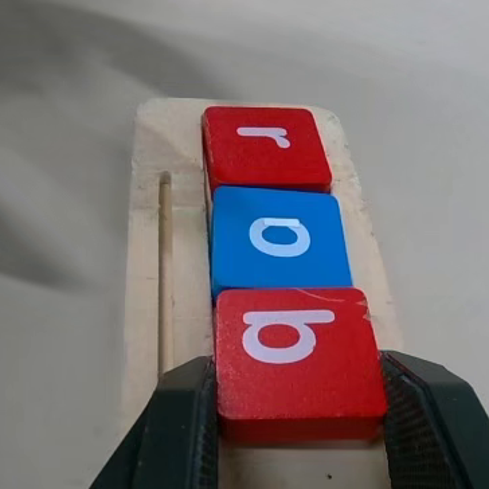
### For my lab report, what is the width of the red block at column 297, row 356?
1.1 in.

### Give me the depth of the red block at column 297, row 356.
3.7 in.

